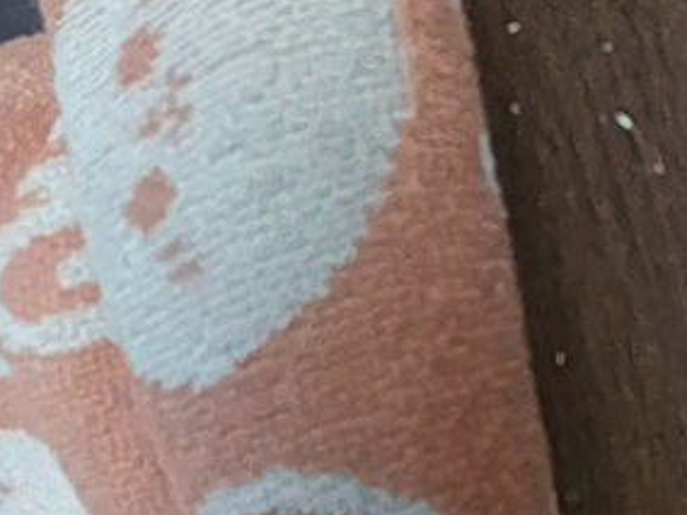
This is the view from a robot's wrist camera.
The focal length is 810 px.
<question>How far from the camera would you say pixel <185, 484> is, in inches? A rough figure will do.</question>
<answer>3 inches</answer>
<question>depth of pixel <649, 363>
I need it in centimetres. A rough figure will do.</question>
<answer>9 centimetres</answer>
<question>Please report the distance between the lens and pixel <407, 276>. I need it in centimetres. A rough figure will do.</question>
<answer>7 centimetres</answer>
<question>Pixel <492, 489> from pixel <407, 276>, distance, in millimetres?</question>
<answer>21 millimetres</answer>
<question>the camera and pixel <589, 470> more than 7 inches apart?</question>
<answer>Nope</answer>
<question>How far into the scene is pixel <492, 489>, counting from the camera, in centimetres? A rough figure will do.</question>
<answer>7 centimetres</answer>
